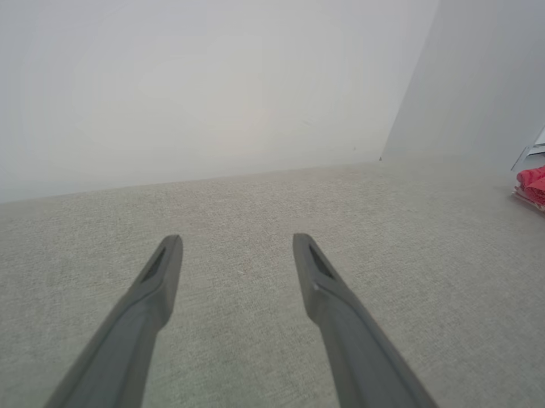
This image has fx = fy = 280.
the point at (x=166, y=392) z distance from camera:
133 mm.
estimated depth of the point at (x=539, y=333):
196 mm.
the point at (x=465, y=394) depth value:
159 mm.
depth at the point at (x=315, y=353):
160 mm.
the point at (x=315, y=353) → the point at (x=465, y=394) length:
83 mm.
